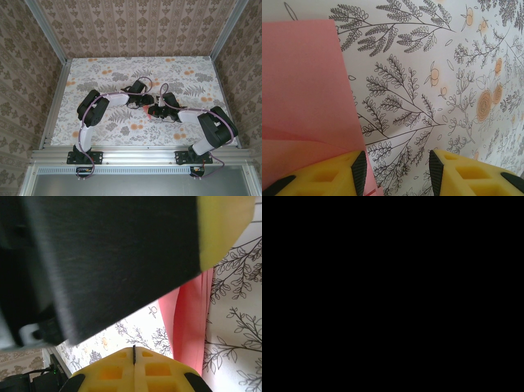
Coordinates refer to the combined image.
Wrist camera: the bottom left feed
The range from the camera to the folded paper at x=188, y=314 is 10cm.
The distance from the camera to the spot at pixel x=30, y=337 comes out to 4cm.
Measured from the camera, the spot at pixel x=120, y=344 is 18cm away.
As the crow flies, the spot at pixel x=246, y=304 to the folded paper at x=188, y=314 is 3cm.
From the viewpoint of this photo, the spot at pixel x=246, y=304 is 8cm away.
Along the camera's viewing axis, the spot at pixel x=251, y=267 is 8cm out.
